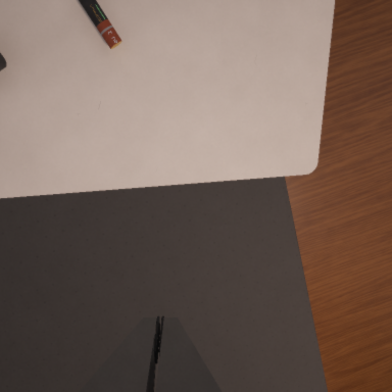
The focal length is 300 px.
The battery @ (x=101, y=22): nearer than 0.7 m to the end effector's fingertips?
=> yes
